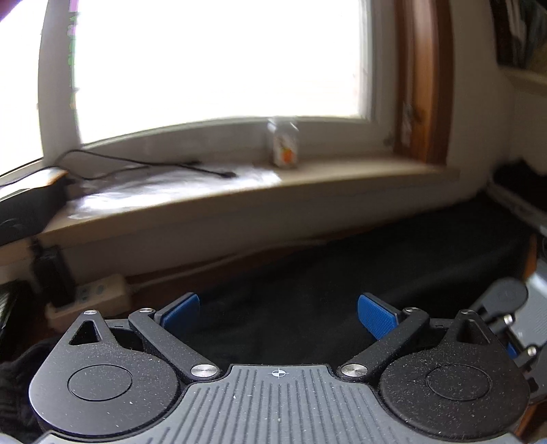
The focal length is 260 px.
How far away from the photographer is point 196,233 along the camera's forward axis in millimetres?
325

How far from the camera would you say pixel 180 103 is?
1.196ft

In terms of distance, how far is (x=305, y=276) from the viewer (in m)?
0.303

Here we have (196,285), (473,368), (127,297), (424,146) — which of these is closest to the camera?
(473,368)

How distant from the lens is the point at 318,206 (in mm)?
414

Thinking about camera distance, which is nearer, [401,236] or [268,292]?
[268,292]

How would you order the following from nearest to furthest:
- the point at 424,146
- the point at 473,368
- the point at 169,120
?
the point at 473,368 < the point at 169,120 < the point at 424,146

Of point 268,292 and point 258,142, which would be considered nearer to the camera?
point 268,292

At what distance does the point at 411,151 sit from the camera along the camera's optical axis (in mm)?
499

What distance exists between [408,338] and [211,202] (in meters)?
0.264

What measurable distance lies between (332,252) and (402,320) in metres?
0.248

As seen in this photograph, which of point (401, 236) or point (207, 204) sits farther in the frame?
point (401, 236)

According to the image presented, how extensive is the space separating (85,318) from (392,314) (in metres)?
0.134

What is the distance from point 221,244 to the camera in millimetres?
351

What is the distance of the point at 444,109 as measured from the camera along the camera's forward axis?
16.37 inches

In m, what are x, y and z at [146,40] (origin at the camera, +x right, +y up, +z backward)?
(-0.216, 0.312, -0.288)

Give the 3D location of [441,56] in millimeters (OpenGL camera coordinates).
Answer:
(335, 362, -354)

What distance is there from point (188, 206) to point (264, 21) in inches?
14.47

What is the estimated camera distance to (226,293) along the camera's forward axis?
269 mm

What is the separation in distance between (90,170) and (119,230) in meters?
0.150

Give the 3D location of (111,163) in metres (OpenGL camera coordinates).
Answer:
(-0.256, 0.105, -0.323)

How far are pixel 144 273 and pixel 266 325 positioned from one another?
18.7 centimetres

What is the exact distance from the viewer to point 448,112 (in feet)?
1.379
